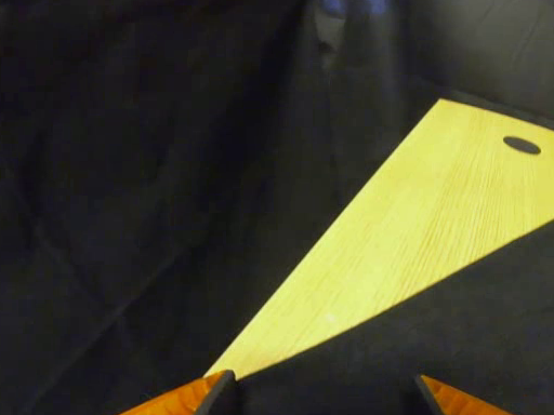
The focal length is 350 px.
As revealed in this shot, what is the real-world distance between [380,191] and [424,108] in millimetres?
544

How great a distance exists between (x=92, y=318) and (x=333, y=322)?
0.959ft

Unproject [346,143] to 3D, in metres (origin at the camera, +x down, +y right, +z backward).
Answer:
(-0.177, 0.162, -0.796)

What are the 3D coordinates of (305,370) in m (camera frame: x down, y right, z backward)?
(0.081, 0.011, -0.135)

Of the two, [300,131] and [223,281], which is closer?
[223,281]

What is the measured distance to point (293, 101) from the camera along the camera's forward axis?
0.659m

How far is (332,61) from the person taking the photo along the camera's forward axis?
0.676 metres

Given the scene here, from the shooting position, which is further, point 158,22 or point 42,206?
point 158,22

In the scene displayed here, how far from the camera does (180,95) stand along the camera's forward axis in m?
0.378

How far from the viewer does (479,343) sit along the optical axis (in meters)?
0.133

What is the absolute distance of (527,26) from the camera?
445mm

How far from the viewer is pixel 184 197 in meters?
0.429

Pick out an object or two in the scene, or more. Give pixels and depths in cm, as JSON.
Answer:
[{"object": "table", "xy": [417, 206], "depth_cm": 23.6}]

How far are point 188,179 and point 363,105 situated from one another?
0.485 meters

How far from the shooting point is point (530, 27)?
44.2cm

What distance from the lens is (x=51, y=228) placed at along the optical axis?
0.275 m

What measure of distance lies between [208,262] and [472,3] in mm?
740

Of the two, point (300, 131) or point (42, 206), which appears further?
point (300, 131)
